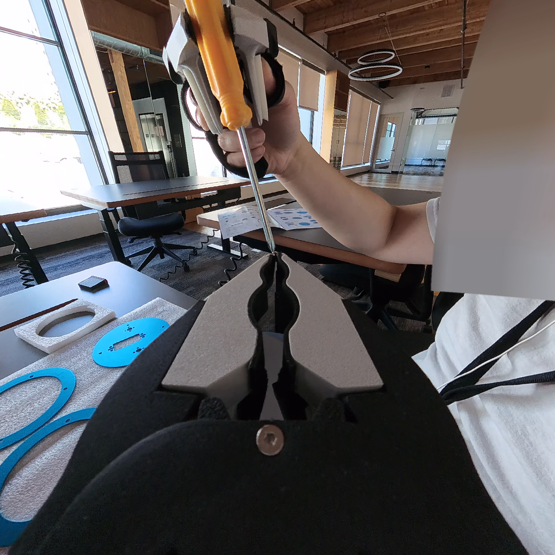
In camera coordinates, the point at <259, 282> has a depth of 0.1 m.
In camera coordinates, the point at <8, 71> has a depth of 2.3 m.
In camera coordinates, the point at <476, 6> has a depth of 4.3 m.
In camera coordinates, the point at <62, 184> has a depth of 2.8 m.
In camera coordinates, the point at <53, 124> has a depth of 2.6 m.
